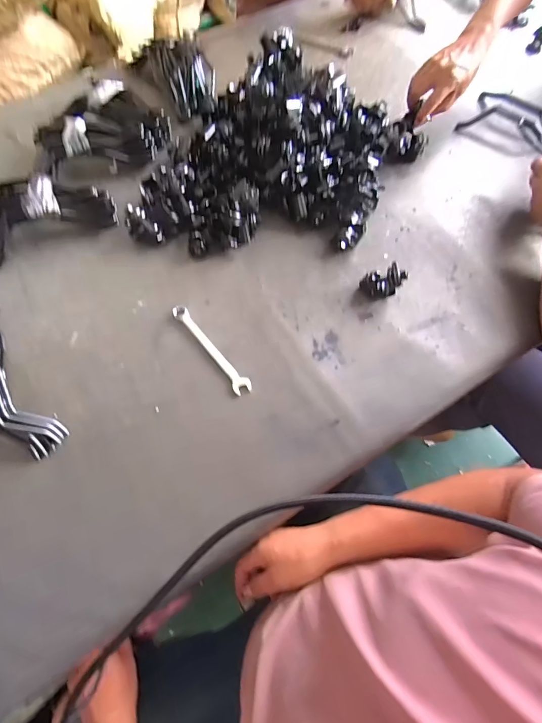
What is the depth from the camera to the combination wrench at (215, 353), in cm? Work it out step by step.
Opposite edges: (178, 306), (246, 391)
Physical size across the line of sight: about 15.6 cm
Size in pixels = sqrt((246 - 178)^2 + (391 - 306)^2) = 109 px
Focal length: about 380 px
Depth = focal length * physical size / size in pixels = 380 * 15.6 / 109 = 54.4 cm
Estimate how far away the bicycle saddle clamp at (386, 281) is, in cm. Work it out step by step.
Opposite edges: (361, 292), (407, 272)
Physical size across the line of sight: about 7.6 cm
Size in pixels = sqrt((407 - 361)^2 + (292 - 272)^2) = 50 px
Depth = focal length * physical size / size in pixels = 380 * 7.6 / 50 = 57.8 cm
